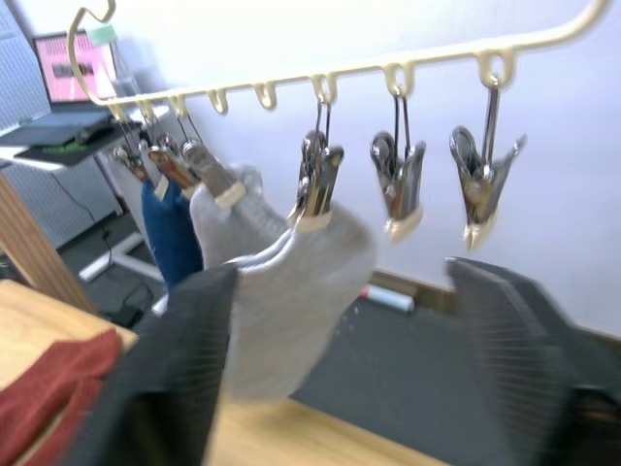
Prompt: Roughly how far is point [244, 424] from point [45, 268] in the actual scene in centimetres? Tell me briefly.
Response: Point [244, 424] and point [45, 268] are 35.9 centimeters apart.

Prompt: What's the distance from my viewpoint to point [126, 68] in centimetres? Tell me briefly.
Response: The camera depth at point [126, 68] is 117.7 centimeters.

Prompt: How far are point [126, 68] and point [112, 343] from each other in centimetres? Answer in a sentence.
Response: The actual distance between point [126, 68] and point [112, 343] is close to 107.9 centimeters.

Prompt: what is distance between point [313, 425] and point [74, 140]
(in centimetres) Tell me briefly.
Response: The distance from point [313, 425] to point [74, 140] is 106.2 centimeters.

